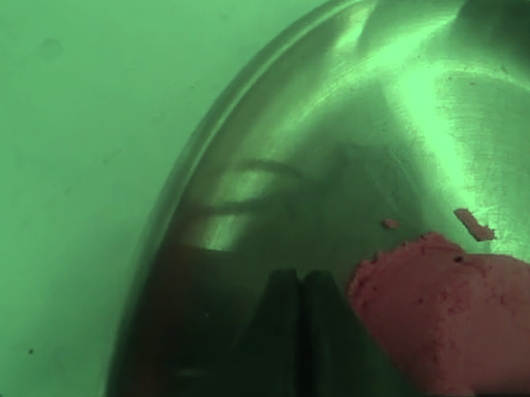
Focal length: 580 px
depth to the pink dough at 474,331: 133 mm
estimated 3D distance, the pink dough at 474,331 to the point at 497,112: 89 mm
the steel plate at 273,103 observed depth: 141 mm
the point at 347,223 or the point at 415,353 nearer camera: The point at 415,353
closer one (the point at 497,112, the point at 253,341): The point at 253,341
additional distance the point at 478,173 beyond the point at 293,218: 37 mm
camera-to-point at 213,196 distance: 129 mm
